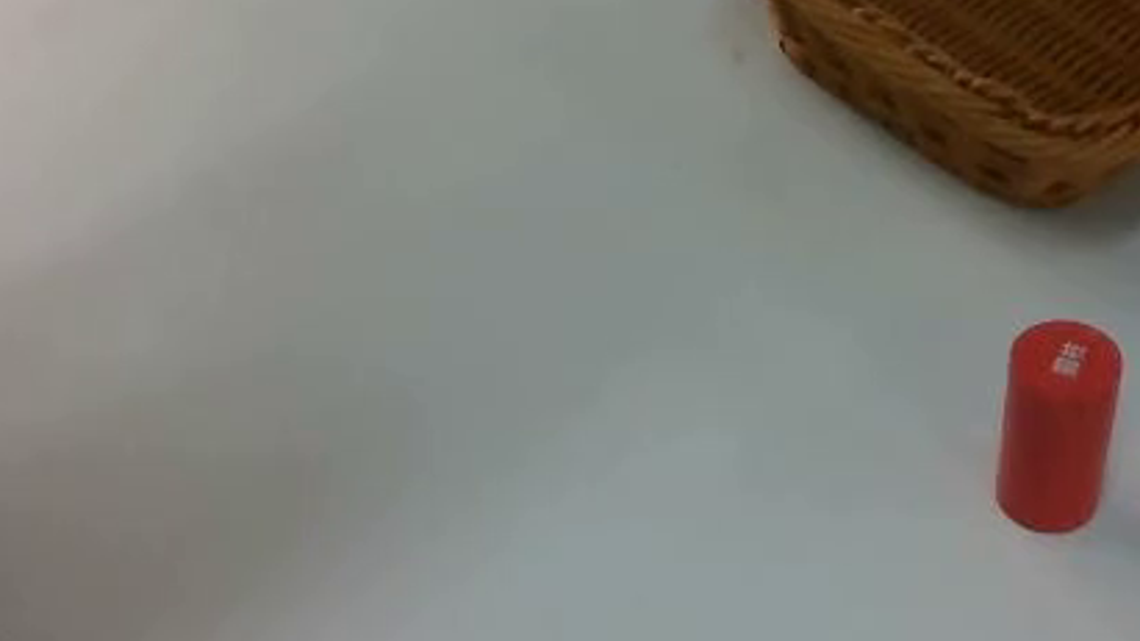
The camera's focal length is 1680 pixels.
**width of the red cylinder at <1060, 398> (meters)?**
About 0.027 meters.

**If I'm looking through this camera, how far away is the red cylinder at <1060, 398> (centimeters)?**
About 43.5 centimeters.

